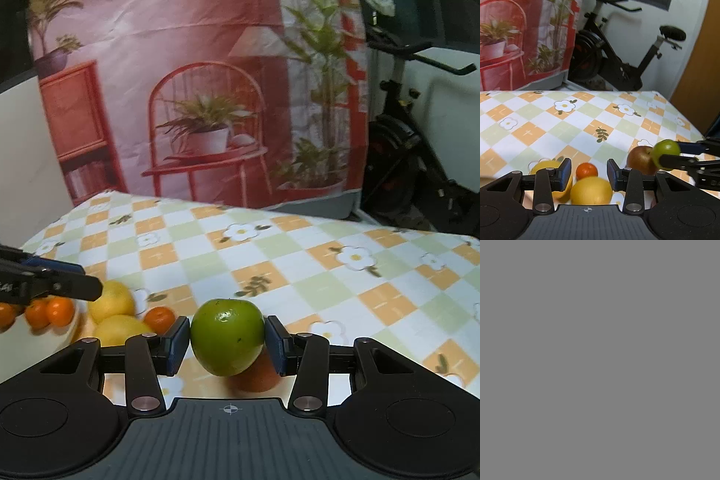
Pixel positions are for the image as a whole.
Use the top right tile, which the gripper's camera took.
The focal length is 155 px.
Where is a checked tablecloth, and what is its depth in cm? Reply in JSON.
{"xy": [530, 118], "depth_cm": 34.9}
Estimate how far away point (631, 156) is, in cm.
26.0
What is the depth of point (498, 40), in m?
0.62
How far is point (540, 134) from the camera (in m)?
0.32
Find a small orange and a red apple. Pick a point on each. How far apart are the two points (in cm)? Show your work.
Small orange: pixel (586, 170), depth ≈ 24.2 cm
Red apple: pixel (640, 158), depth ≈ 24.7 cm
Gap in the image plane ≈ 9.1 cm
Depth gap = 24.7 - 24.2 = 0.5 cm
Distance = √(gap in the image plane² + depth gap²) = √(9.1² + 0.5²) = 9.1 cm
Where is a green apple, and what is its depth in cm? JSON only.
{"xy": [665, 151], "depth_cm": 19.7}
